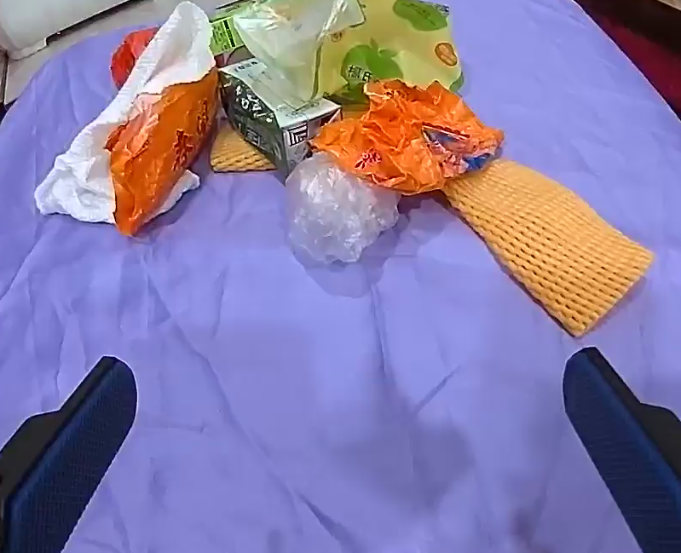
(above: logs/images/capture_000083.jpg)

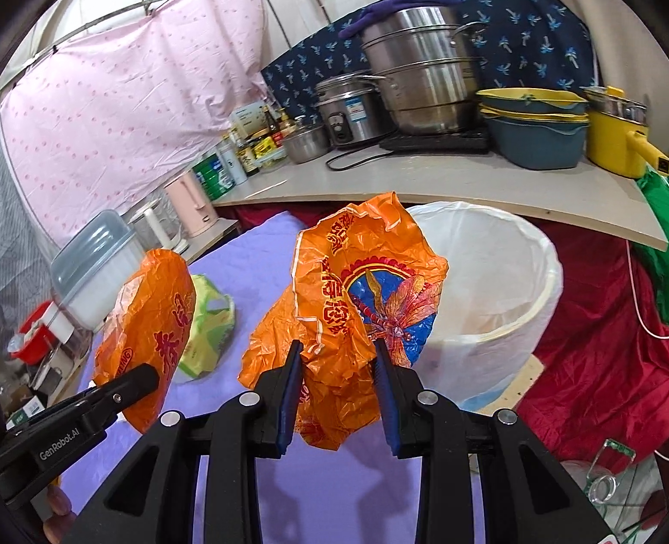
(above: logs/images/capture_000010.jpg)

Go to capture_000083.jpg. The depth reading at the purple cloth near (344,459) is 24.2 cm.
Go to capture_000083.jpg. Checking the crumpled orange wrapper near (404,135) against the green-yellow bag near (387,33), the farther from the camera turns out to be the green-yellow bag.
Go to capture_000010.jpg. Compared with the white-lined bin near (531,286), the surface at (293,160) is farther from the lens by 66.1 cm.
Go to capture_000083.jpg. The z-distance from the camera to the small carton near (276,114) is 32.9 cm.
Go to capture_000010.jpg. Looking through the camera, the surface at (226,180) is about 104.2 cm away.
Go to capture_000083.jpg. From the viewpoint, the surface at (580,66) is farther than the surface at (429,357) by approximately 15.2 cm.
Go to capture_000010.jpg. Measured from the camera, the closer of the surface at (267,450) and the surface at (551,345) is the surface at (267,450).
